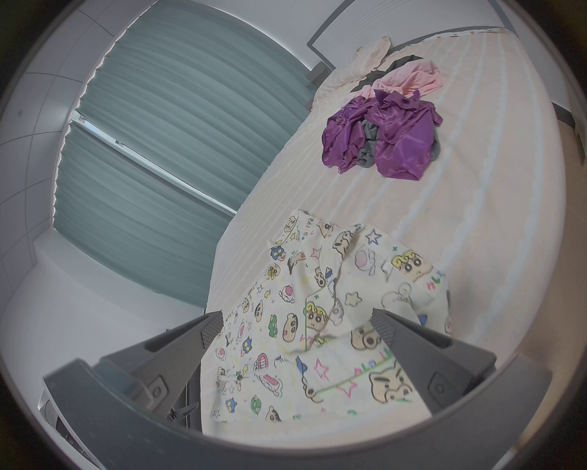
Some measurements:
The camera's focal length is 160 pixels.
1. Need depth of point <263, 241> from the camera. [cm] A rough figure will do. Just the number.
56
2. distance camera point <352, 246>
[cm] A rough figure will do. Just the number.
24
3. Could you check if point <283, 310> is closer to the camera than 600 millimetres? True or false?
true
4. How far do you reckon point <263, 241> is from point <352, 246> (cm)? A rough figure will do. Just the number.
38
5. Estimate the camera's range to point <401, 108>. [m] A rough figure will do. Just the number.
0.20
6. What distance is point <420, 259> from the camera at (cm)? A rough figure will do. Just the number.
15
